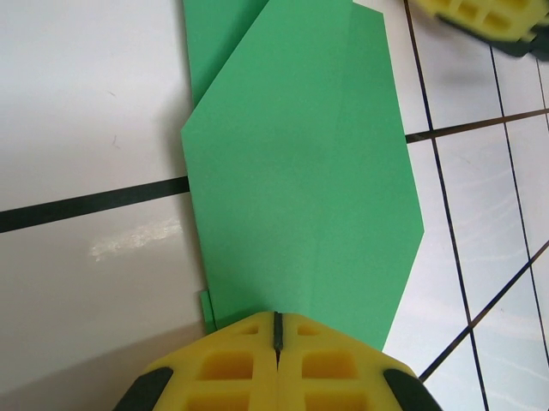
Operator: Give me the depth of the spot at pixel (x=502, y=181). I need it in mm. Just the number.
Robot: 214
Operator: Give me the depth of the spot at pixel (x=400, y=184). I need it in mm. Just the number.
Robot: 141
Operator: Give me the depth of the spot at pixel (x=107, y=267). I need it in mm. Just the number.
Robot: 74
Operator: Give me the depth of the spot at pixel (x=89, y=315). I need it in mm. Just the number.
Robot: 72
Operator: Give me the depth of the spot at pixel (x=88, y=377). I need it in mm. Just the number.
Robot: 71
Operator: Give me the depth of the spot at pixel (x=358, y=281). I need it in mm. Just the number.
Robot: 118
